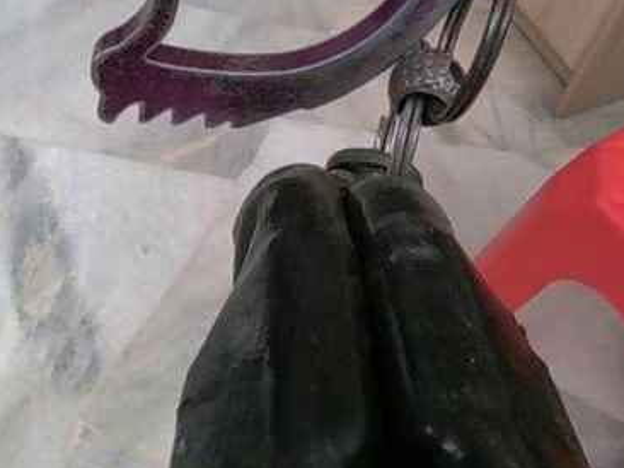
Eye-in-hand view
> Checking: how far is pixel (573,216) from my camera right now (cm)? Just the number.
48.2
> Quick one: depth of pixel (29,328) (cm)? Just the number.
83.3
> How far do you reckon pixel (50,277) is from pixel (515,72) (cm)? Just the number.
77.1
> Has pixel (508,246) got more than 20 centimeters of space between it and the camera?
Yes.
